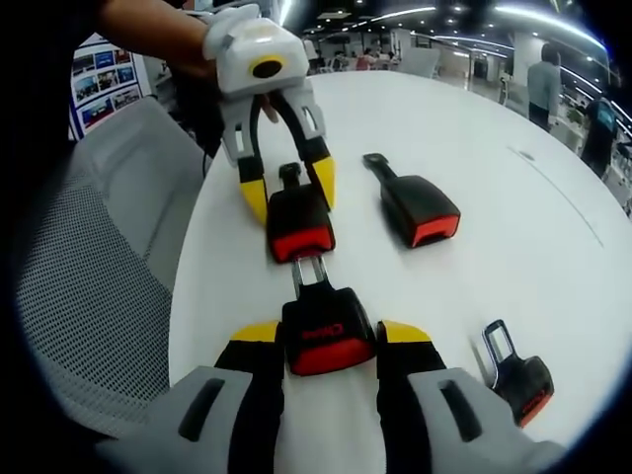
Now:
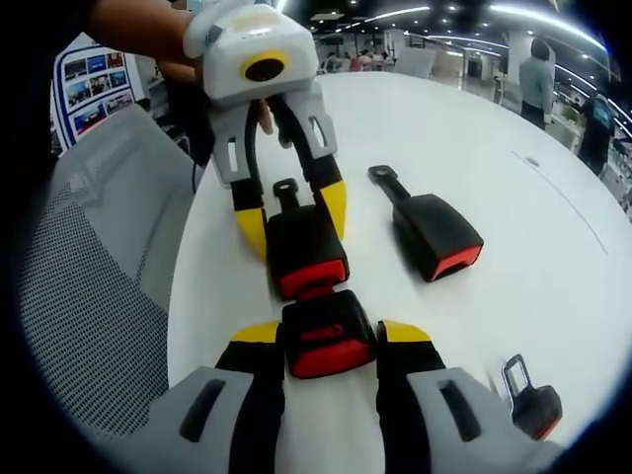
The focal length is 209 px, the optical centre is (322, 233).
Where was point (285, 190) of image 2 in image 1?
[289, 172]
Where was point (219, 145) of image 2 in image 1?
[228, 131]
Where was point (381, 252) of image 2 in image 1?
[369, 223]
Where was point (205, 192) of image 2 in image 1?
[213, 177]
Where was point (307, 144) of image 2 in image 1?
[301, 129]
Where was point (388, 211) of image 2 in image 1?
[377, 190]
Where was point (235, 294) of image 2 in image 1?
[238, 259]
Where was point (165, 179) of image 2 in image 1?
[176, 165]
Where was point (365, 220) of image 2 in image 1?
[356, 198]
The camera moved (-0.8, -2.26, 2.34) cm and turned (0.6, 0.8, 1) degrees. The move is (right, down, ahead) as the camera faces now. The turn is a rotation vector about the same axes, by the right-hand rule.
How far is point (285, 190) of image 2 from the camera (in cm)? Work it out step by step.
Match in image 1: (289, 172)
Lens distortion: small
With the camera's turn undone = (289, 172) rotated by (-0.6, -0.8, -1) degrees = (285, 175)
Shift in y = 175 − 190 = -15 px
Pixels from centre = 175 − 233 = -58 px
Depth = (focal length × move down − pixels from centre × move ahead) ÷ shift = (209 × (-2.26) − (-58) × 2.34) ÷ (-15) = (-472.34 − (-135.72)) ÷ (-15) = -336.62 ÷ (-15) = 22.4 cm
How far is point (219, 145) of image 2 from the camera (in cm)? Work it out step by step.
Match in image 1: (228, 131)
Lens distortion: too large to triangulate
Depth ≈ 13.3 cm
